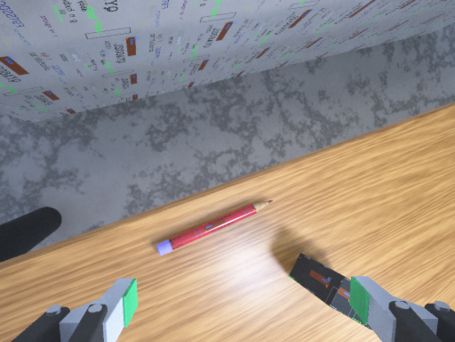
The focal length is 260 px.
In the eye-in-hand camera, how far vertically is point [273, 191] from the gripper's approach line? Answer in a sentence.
For the arm to point straight at point [273, 191], its up/down shift in the gripper's own frame is 0.3 cm up.

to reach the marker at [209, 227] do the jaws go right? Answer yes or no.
No

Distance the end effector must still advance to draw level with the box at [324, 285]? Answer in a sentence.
The approach-axis offset between the TCP and the box at [324, 285] is 14.3 cm.

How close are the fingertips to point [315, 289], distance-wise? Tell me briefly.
The distance from the fingertips to point [315, 289] is 19.9 cm.

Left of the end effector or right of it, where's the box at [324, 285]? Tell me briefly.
The box at [324, 285] is positioned to the gripper's right.

